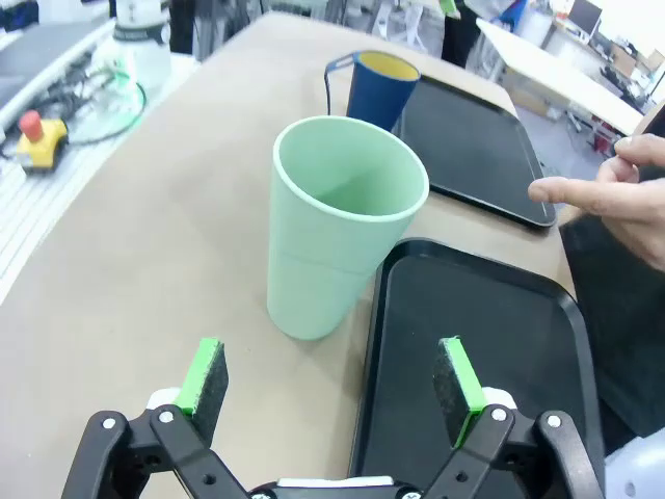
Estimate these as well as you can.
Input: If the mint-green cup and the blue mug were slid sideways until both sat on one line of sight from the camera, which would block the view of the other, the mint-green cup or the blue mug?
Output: the mint-green cup
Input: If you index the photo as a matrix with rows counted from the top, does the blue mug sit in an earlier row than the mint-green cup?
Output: yes
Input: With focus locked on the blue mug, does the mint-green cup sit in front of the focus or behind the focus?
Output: in front of the focus
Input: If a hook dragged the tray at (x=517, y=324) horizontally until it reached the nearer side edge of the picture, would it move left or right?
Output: right
